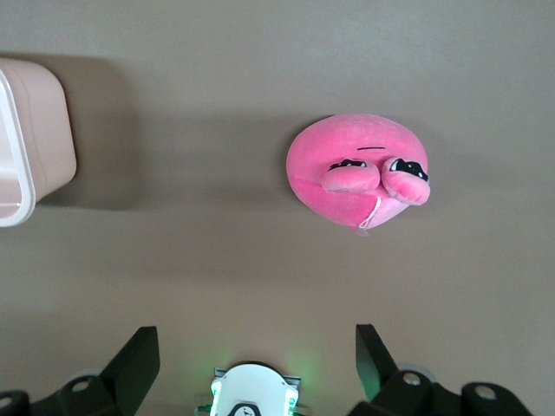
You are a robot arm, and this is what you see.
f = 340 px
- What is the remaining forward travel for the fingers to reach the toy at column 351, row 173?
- 7.5 in
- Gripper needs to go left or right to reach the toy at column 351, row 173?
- Right
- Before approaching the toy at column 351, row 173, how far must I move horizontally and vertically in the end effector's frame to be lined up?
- 3.4 in to the right, then 2.9 in up
